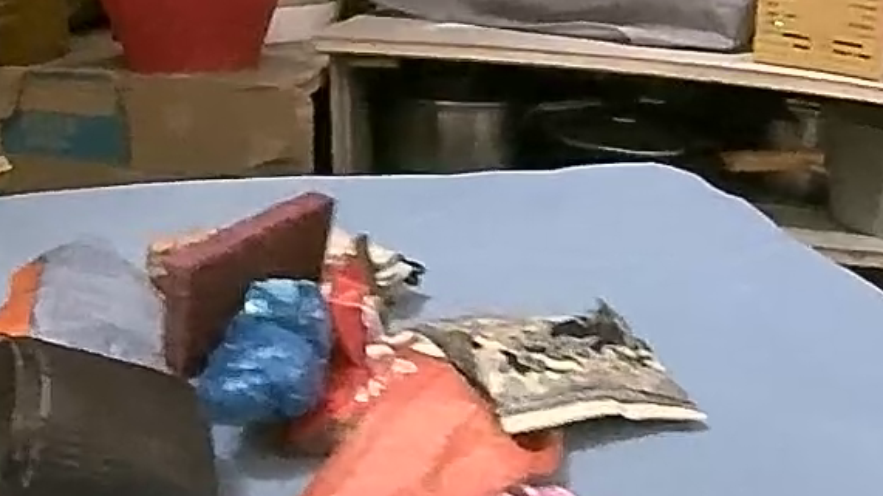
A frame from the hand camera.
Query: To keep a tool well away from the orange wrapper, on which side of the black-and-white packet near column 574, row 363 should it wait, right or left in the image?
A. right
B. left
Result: A.
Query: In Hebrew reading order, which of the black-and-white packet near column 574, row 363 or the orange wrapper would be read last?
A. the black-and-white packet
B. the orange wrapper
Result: B.
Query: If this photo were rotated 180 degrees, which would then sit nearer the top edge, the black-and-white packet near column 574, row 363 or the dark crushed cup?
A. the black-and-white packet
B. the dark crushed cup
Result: B.
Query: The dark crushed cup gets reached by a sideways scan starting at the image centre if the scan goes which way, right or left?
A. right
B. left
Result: B.
